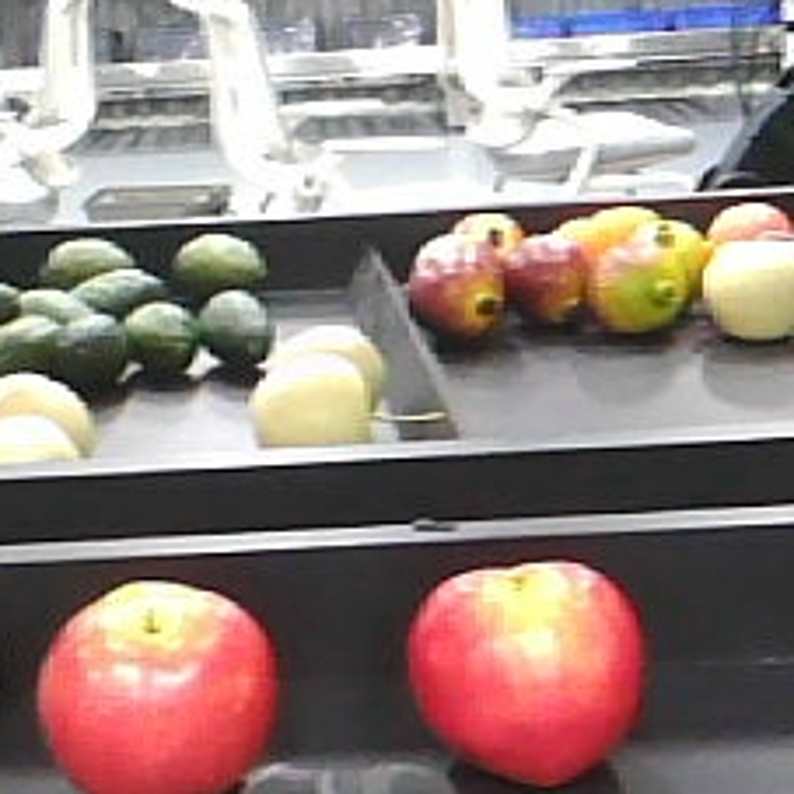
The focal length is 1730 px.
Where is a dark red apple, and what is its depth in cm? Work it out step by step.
Position in the image: (529, 659)
Opposite edges: (410, 673), (641, 673)
Apparent size = 641 - 410 = 231 px
True size ≈ 9.5 cm
Distance from the camera = focal length * true size / apparent size = 1730 * 9.5 / 231 = 71.1 cm
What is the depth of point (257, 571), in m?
0.810
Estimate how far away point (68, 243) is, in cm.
158.1
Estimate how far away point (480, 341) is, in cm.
139.7
